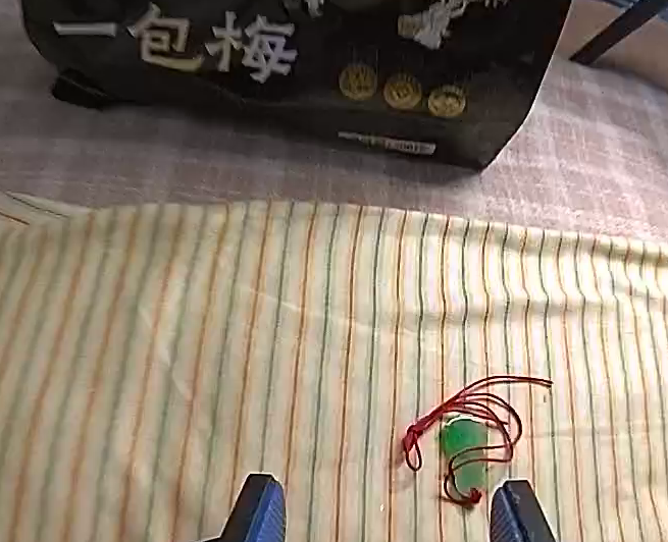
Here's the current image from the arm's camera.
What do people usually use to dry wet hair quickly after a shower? A hair dryer
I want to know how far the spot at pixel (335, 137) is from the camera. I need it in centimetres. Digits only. 29.8
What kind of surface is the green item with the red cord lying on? A striped, pale yellow cloth
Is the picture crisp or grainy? Grainy
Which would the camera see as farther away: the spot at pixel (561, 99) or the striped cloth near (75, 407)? spot at pixel (561, 99)
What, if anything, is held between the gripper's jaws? The gripper isn't holding anything.
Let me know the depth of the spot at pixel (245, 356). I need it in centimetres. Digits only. 23.0
